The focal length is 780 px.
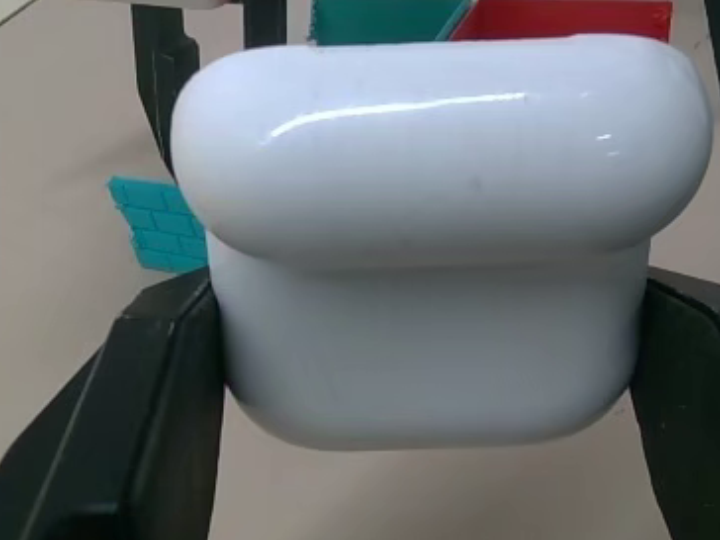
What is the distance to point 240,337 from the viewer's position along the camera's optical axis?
86 millimetres

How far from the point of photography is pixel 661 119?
0.068 meters

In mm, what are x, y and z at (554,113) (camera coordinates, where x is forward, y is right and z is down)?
(68, 17, -14)

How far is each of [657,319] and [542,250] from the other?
0.87 inches

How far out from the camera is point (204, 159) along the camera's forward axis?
0.225ft

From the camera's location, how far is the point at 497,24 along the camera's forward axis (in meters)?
0.303

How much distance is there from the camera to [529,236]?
0.236ft

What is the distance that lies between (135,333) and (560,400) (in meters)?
0.046

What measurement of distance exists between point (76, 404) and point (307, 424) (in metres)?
0.029

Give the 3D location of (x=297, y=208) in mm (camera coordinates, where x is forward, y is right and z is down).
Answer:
(70, -6, -5)

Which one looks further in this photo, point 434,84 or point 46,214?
point 46,214

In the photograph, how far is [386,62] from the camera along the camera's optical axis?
0.071m

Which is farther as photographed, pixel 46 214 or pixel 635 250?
pixel 46 214

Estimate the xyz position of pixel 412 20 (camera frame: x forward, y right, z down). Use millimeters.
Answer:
(315, 21, -101)

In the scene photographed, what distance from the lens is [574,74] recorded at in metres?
0.069

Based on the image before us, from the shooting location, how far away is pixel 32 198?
0.925ft

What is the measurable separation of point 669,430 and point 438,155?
0.040 m

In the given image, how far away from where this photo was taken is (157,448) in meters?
0.065

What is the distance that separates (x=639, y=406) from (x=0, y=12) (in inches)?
18.33

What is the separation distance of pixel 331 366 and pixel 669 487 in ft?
0.125
